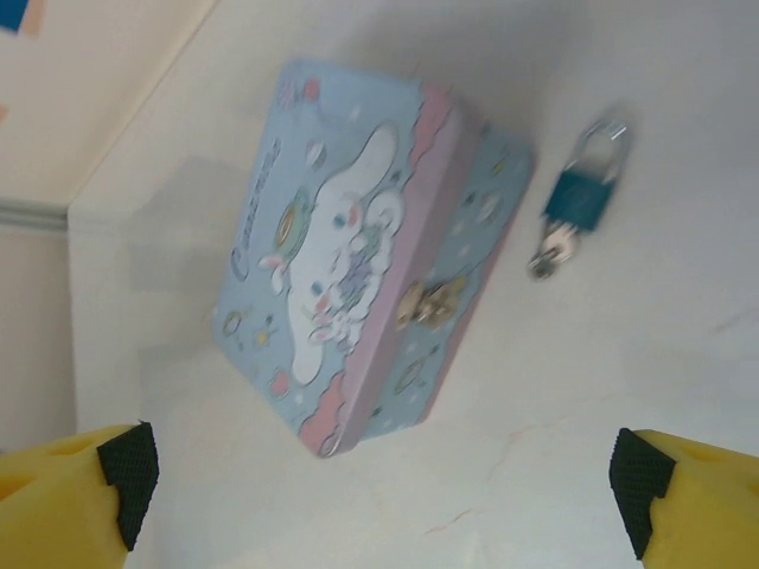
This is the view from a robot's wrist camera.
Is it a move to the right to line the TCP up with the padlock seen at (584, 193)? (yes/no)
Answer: yes
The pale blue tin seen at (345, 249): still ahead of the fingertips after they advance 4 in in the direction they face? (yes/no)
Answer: yes
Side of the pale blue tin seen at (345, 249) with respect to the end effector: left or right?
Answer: left
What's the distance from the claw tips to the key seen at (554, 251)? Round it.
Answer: approx. 6 in
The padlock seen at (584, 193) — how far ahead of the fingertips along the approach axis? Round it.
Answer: approx. 5 in
